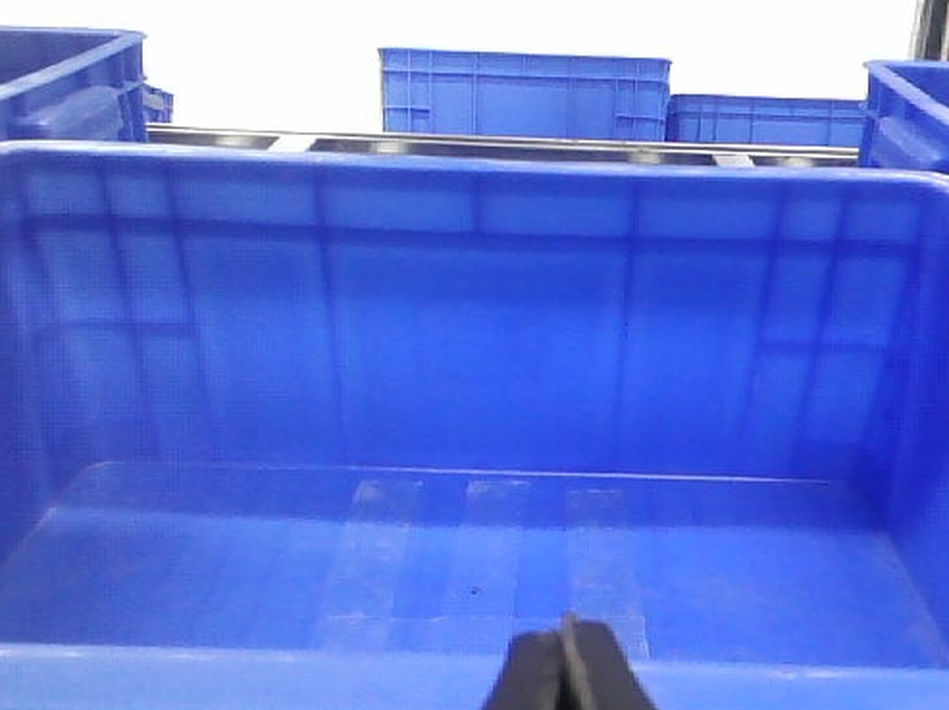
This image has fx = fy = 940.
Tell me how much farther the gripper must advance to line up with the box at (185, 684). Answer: roughly 4.5 cm
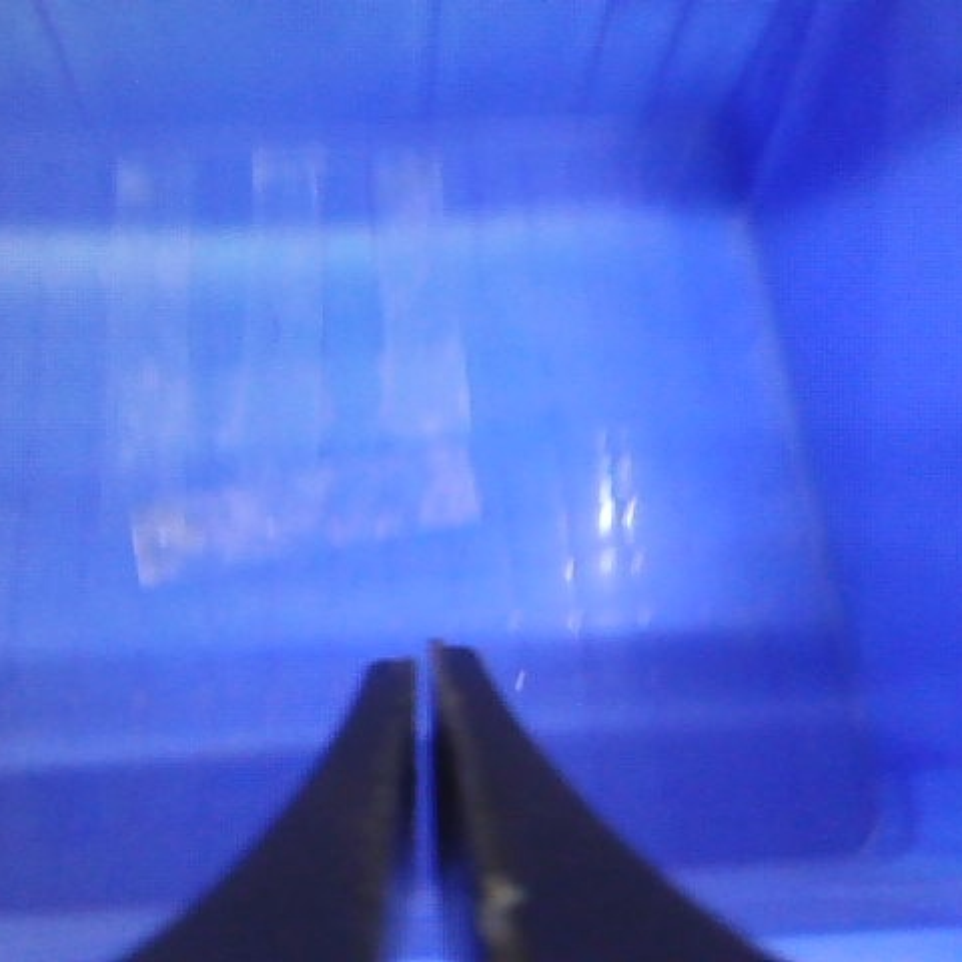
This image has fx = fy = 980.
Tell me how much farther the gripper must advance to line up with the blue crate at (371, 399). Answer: roughly 24.7 cm
